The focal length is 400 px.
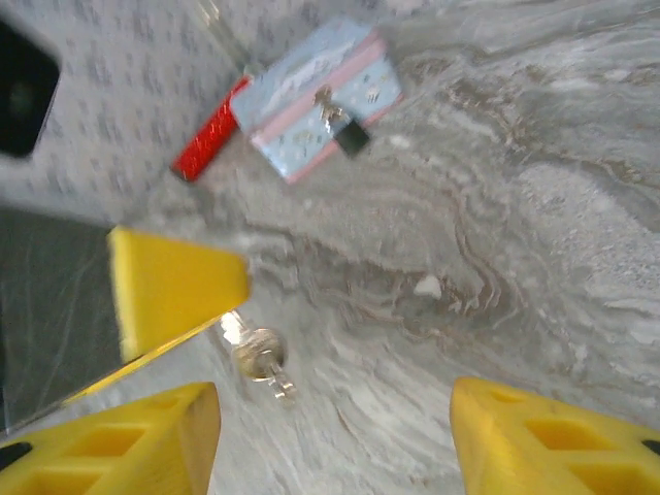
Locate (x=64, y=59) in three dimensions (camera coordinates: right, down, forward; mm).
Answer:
(-398, -281, 593)

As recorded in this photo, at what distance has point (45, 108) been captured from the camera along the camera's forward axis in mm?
141

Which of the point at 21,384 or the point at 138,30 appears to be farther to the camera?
the point at 138,30

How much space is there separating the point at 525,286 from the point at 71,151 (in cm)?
65.1

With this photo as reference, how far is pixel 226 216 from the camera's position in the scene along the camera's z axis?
49.7 centimetres

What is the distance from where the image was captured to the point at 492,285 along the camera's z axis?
10.76 inches

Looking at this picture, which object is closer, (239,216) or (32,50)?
(32,50)

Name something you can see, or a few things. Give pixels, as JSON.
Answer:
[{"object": "key", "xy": [256, 356]}]

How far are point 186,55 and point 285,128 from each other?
1.466 feet

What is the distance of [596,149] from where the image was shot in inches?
11.58

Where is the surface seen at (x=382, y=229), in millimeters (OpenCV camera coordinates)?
(44, -16, 355)

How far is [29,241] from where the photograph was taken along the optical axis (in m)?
0.10

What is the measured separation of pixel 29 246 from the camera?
10.3cm

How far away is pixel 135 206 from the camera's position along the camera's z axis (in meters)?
0.66

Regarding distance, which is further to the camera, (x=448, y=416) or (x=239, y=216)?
(x=239, y=216)

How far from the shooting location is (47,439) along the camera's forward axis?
0.07 meters

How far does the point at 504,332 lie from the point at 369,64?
30.3cm

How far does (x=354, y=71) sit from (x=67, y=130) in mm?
461
